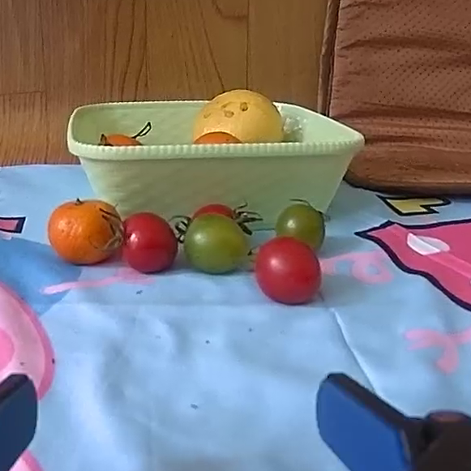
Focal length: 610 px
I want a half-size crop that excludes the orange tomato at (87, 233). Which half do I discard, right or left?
left
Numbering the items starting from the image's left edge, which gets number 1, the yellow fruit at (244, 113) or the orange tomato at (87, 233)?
the orange tomato
